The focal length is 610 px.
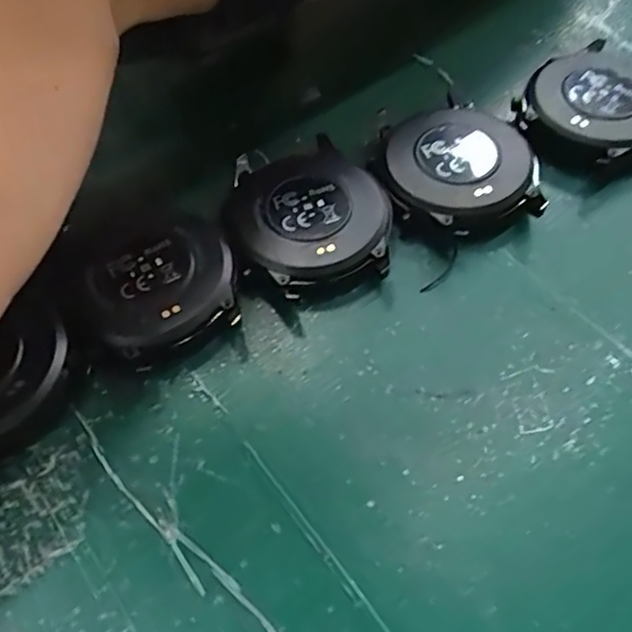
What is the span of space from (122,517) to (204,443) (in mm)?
24

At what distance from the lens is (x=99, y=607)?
0.417 feet

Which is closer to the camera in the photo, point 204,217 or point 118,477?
point 118,477

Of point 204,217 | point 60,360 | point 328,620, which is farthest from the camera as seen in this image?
point 204,217

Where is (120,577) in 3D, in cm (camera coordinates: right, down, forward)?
(-4.1, 5.5, 13.0)

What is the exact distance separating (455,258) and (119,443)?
0.10m

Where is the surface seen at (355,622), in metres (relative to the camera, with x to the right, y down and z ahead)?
(0.008, 0.061, 0.123)

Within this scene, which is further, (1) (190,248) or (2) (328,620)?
(1) (190,248)

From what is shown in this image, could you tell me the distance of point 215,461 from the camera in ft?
0.47

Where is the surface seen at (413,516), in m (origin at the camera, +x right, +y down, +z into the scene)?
(0.021, 0.044, 0.134)

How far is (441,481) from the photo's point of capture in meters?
0.14

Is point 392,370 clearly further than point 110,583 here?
Yes

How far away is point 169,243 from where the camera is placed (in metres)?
0.16

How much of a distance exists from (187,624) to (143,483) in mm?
32

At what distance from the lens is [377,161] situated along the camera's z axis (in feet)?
0.60

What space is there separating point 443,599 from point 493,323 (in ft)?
0.22

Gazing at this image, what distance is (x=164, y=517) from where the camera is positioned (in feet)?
0.45

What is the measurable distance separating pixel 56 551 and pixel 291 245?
0.297ft

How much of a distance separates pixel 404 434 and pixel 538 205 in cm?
7.6

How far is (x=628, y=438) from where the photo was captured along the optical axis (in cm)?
14.1

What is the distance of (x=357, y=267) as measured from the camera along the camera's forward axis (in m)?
0.16

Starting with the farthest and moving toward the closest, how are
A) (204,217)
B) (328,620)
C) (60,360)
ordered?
(204,217), (60,360), (328,620)

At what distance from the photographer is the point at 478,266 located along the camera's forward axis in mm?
167
